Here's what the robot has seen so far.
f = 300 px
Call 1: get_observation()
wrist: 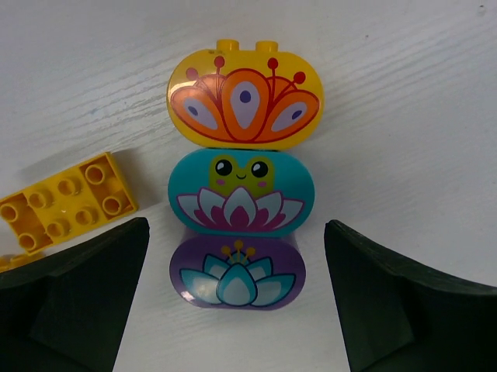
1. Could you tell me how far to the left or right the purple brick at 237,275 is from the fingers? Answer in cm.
Right: 0.2 cm
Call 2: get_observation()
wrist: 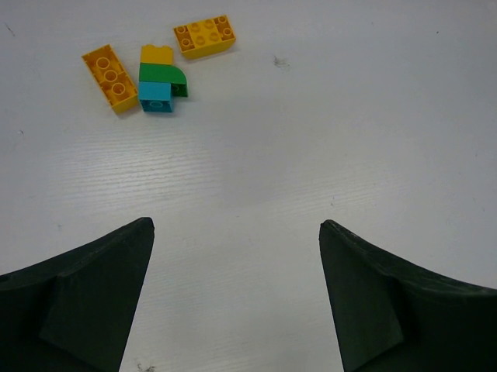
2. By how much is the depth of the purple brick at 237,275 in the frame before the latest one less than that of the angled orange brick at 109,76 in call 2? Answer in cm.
17.1 cm
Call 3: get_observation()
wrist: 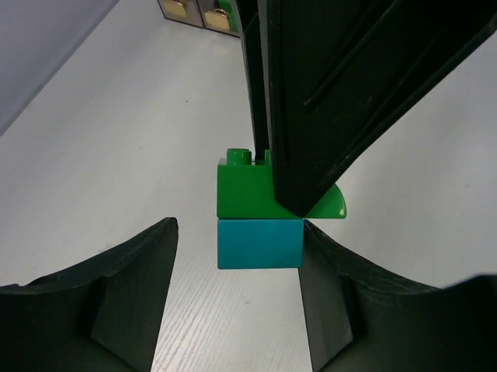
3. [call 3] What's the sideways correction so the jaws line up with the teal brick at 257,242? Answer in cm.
Right: 1.0 cm
